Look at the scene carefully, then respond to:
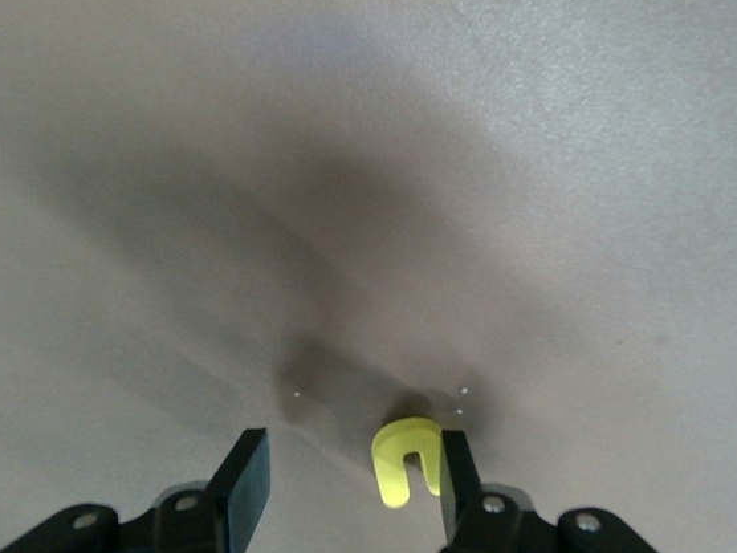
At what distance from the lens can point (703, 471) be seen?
0.517 feet

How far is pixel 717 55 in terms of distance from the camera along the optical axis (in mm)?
123

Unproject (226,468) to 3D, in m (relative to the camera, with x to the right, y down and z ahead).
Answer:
(-0.037, 0.050, 0.135)

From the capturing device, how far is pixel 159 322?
159 millimetres

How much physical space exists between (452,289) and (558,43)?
0.070 m

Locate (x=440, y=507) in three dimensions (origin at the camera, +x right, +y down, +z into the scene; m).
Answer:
(0.024, 0.077, 0.170)

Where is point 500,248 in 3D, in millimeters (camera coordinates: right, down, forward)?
(37, -8, 142)

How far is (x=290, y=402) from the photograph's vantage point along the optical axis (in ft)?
0.535

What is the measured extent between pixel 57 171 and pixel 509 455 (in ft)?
0.522

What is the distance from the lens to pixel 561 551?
104 millimetres

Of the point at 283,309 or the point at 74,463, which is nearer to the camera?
the point at 283,309

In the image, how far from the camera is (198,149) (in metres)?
0.142

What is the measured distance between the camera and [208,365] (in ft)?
0.530

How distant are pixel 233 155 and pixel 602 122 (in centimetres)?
9.9

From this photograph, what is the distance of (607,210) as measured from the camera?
0.137 meters

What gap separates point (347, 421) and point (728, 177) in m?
0.129

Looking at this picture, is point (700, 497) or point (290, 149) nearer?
point (290, 149)

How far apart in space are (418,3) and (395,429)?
11.9 centimetres

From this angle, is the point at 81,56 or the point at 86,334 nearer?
the point at 81,56

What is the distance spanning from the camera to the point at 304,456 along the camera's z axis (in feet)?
0.553

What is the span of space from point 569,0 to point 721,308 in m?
0.095
